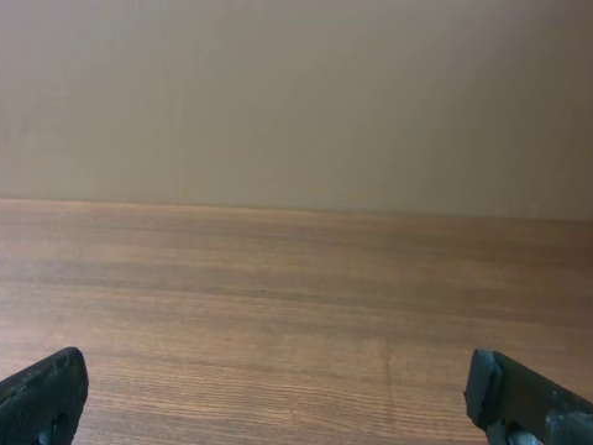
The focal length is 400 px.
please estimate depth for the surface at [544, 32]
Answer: Maybe 0.504 m.
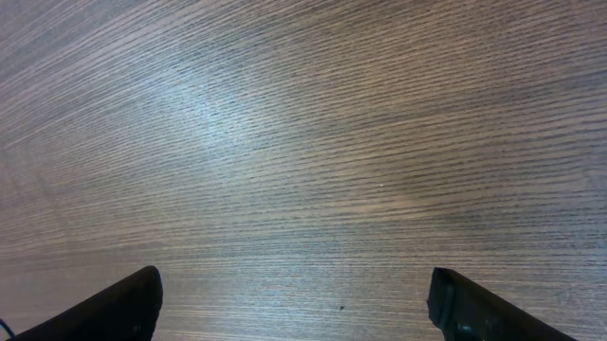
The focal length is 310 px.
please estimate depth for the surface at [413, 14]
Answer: Maybe 0.138 m.
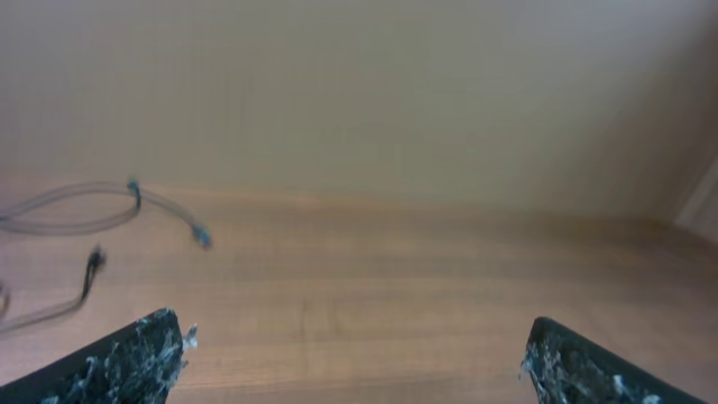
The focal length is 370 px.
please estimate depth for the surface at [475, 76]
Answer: Maybe 0.615 m.
